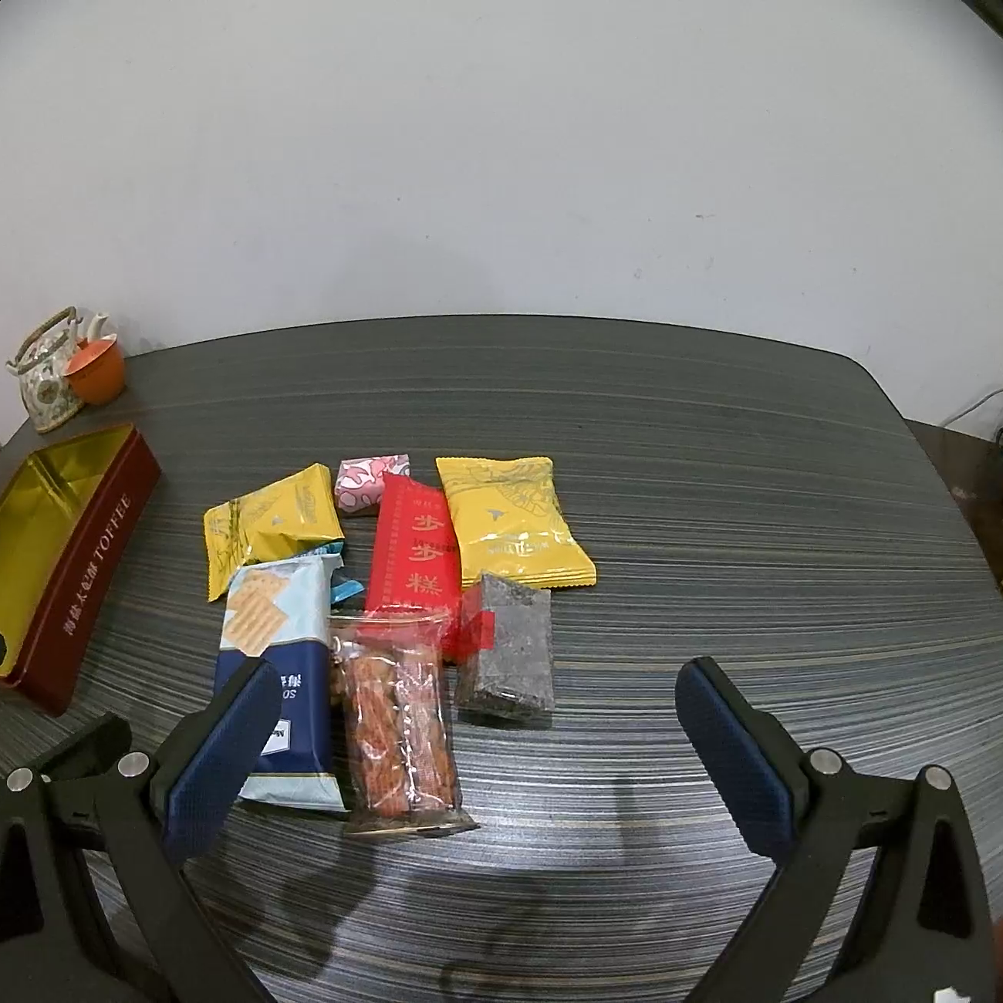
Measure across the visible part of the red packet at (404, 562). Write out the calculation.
True span ≈ 4.4 cm
Opposite edges: (372, 559), (459, 569)
Span in pixels = sqrt((459 - 372)^2 + (569 - 559)^2) = 88 px
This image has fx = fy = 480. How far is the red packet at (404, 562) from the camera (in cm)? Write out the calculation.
Depth = focal length * true span / span in pixels = 480 * 4.4 / 88 = 24.0 cm
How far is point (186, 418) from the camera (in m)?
0.39
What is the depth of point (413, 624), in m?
0.21
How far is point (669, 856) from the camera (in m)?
0.15
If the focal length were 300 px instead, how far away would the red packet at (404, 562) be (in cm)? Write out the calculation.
Depth = focal length * true span / span in pixels = 300 * 4.4 / 88 = 15.0 cm
